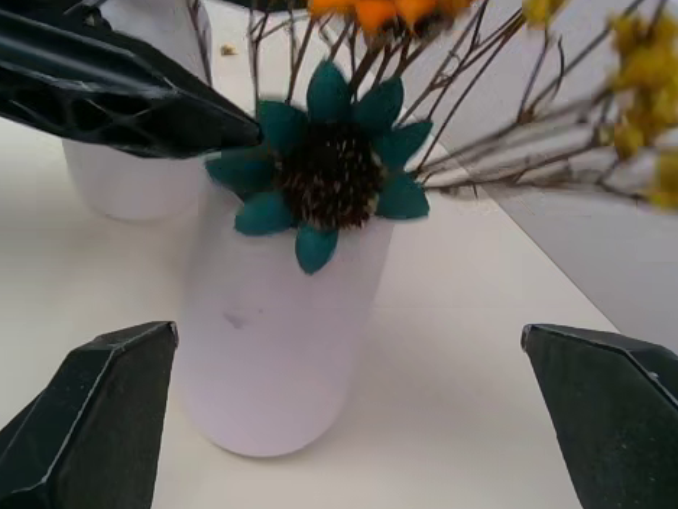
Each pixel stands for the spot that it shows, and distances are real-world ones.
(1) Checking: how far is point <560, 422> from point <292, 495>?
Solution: 17.1 cm.
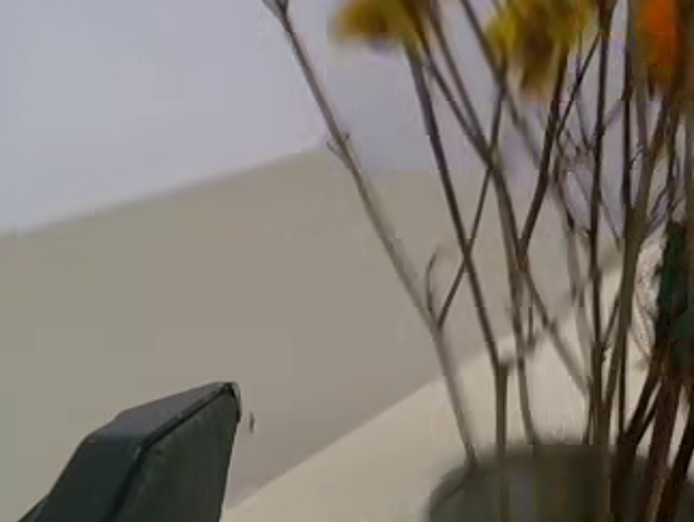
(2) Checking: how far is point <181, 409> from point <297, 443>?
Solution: 30.6 cm.
